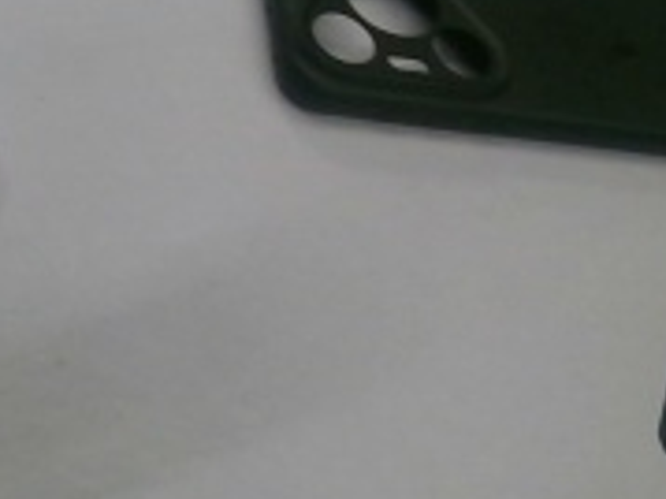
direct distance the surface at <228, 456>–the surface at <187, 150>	0.07m
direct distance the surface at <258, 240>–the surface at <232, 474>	0.06m
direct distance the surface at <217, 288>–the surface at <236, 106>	0.05m
